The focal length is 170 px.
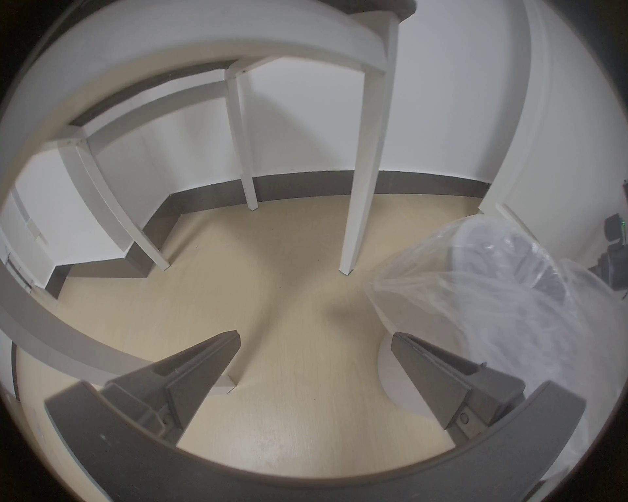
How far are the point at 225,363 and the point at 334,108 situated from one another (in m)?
0.550

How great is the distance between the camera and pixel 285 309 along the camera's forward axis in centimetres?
32.7

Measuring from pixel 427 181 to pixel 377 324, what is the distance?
59.0 centimetres

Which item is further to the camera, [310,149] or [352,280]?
[310,149]

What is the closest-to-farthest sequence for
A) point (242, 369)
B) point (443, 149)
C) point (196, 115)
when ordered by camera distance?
point (242, 369)
point (196, 115)
point (443, 149)

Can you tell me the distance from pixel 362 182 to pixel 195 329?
16.21 inches

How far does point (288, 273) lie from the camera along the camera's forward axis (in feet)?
1.242

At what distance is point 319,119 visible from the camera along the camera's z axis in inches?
15.53

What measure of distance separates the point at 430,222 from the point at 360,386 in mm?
506

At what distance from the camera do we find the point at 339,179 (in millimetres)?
537

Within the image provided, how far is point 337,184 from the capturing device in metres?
0.548

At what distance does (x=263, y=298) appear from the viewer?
34.2 centimetres

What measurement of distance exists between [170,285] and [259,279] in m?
0.251

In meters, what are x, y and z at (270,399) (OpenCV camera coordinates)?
(-0.072, 0.246, 0.220)

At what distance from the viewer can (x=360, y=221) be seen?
0.829 ft

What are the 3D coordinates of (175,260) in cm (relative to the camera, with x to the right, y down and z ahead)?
(-40.3, 2.5, 40.5)

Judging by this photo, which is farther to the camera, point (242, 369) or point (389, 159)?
point (389, 159)

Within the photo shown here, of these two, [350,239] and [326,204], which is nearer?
[350,239]

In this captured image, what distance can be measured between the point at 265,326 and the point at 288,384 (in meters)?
0.114

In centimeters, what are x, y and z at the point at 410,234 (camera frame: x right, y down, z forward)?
(27.8, -5.0, 44.4)

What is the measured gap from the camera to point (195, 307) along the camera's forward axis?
323mm

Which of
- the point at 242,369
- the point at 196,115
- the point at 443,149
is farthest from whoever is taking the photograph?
the point at 443,149

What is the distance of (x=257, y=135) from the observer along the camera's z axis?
1.333 feet
